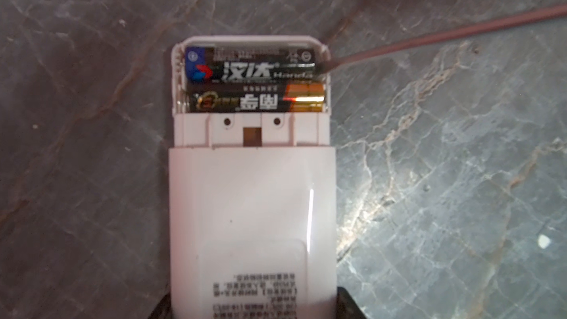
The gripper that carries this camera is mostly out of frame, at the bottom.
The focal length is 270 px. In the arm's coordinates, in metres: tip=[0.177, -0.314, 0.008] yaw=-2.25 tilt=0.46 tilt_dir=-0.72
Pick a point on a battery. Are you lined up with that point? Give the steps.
Battery: pixel (217, 63)
Spot straight below the gripper: (250, 308)
Error right in the picture ~ -0.010 m
Error up in the picture ~ 0.078 m
Picture right, in the arm's axes = (cos(yaw), sin(yaw)) = (cos(-2.25), sin(-2.25)) = (-0.628, -0.778)
Picture up, in the arm's axes = (-sin(yaw), cos(yaw)) = (0.778, -0.628)
Move = error right * picture right + error up * picture up = -0.010 * (-0.628, -0.778) + 0.078 * (0.778, -0.628) = (0.067, -0.041) m
Goal = tip + move = (0.177, -0.314) + (0.067, -0.041) = (0.244, -0.355) m
Distance to move = sqrt(0.067**2 + (-0.041)**2) = 0.079 m
Lined up (within 0.02 m)? 0.079 >= 0.02, so no
